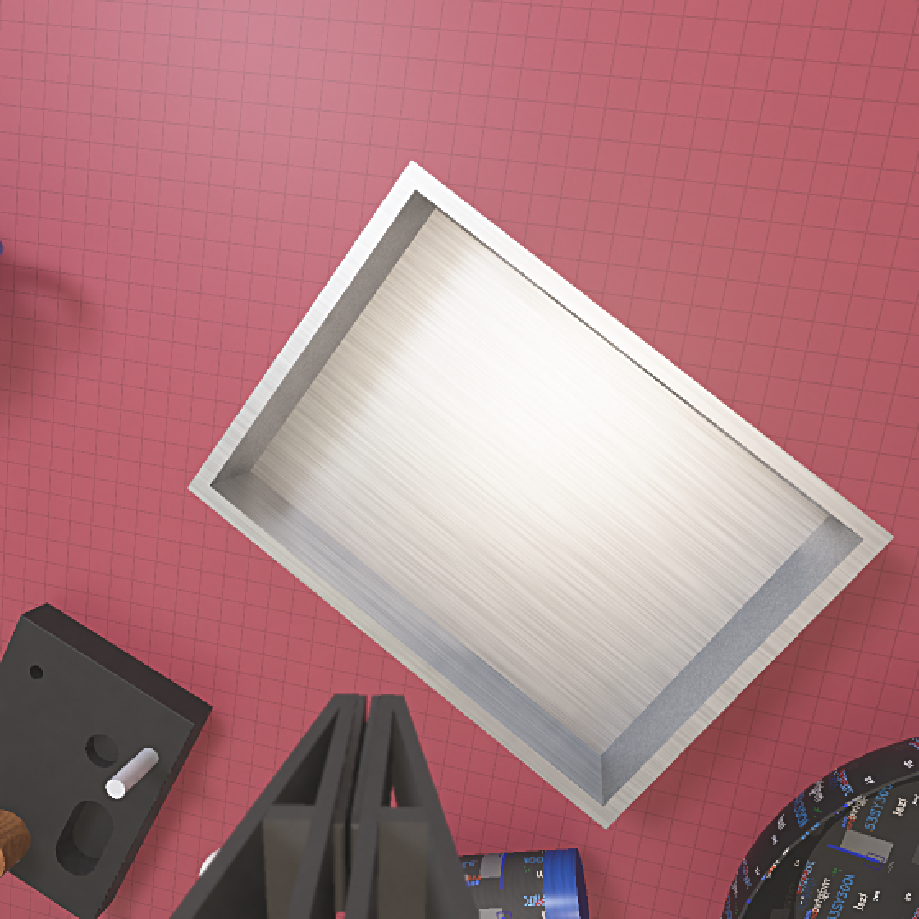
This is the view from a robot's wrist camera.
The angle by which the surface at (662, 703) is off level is 89 degrees.
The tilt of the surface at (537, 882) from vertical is 28 degrees.
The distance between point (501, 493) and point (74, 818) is 12 inches.
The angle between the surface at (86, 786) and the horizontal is 0 degrees.
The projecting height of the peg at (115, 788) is 1 inch.
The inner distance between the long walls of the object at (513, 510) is 6 inches.
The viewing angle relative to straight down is 13 degrees.
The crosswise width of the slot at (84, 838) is 1 inch.
